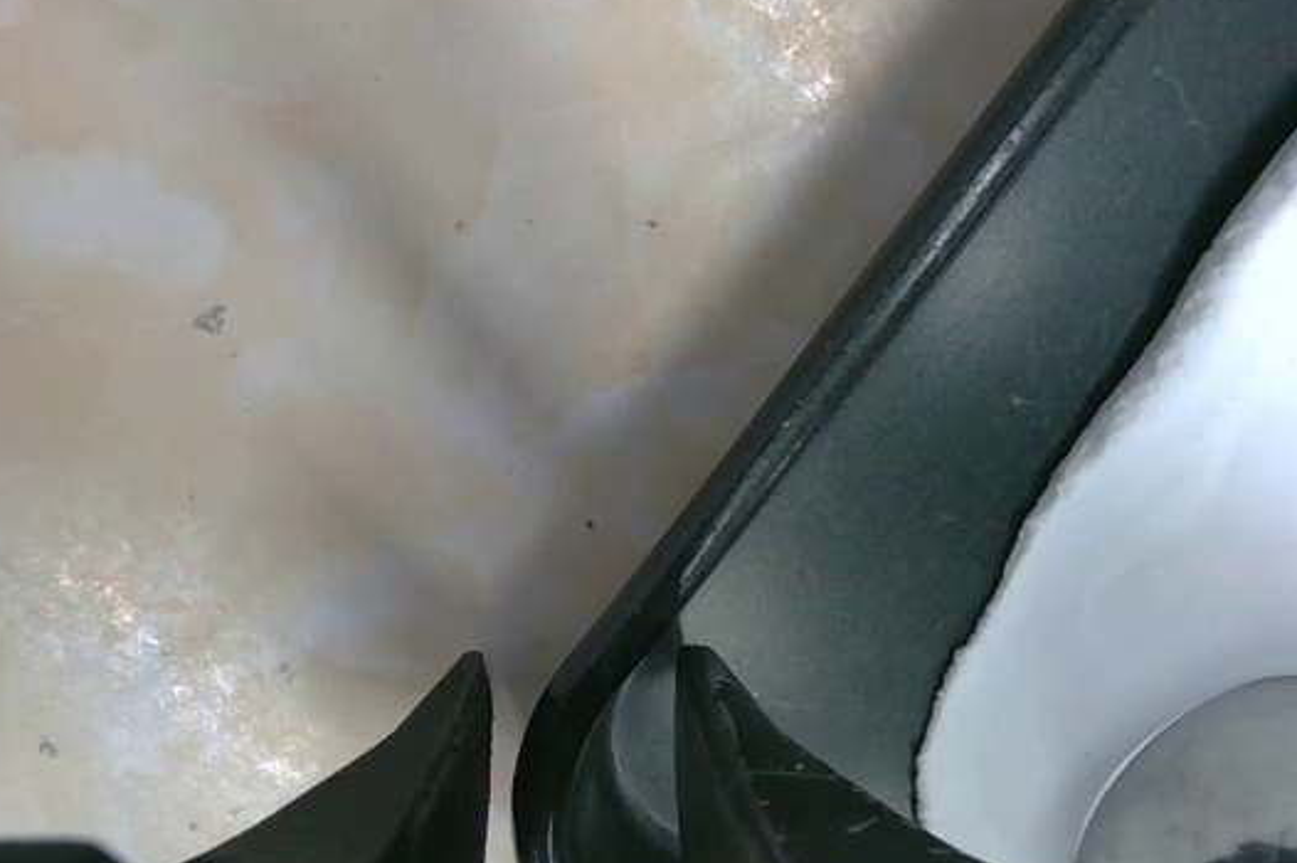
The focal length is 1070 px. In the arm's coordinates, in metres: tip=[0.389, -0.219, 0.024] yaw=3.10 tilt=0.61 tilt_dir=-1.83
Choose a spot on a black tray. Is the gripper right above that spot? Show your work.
Black tray: pixel (829, 558)
Going straight down, the gripper lands at: (589, 673)
Gap right in the picture ≈ 0.036 m
Gap up in the picture ≈ 0.014 m
Picture right, in the arm's axes = (cos(yaw), sin(yaw)) = (cos(3.10), sin(3.10)) = (-0.999, 0.042)
Picture up, in the arm's axes = (-sin(yaw), cos(yaw)) = (-0.042, -0.999)
Move = gap right × picture right + gap up × picture up = 0.036 × (-0.999, 0.042) + 0.014 × (-0.042, -0.999) = (-0.037, -0.012) m
New position = tip + move = (0.389, -0.219) + (-0.037, -0.012) = (0.352, -0.231) m
Length of the move = √((-0.037)² + (-0.012)²) = 0.039 m
Lined up (within 0.02 m)? 0.039 ≥ 0.02, so no
